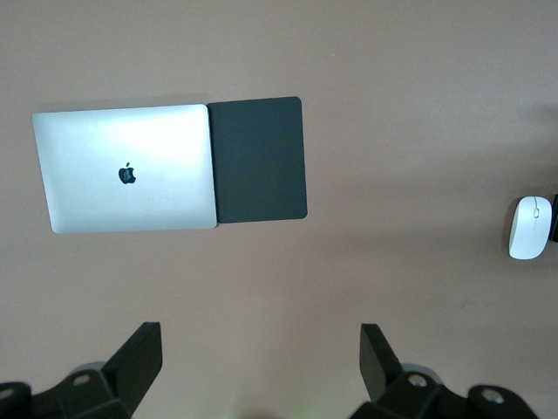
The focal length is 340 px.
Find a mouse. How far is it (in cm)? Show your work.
Location: (530, 240)
Edge pixels: (524, 260), (537, 196)
Size in the image = √((537 − 524)² + (260 − 196)²) = 65 px
Real size ≈ 11.2 cm
Distance = focal length × real size / size in the image = 340 × 11.2 / 65 = 58.6 cm
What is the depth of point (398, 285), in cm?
62.4
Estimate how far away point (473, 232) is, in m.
0.60
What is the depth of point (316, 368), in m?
0.66
